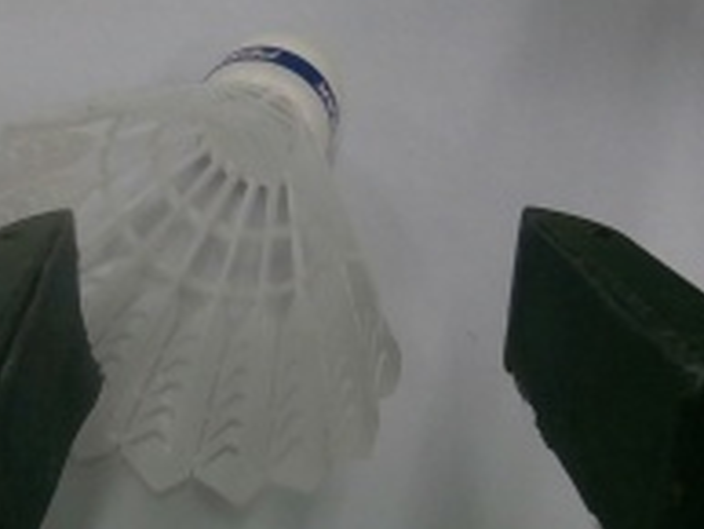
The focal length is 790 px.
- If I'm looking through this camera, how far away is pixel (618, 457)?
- 0.083 meters
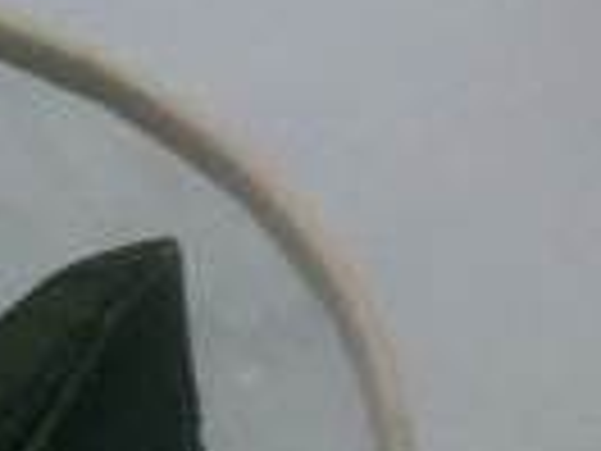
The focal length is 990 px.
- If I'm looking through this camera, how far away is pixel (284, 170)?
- 0.404 meters
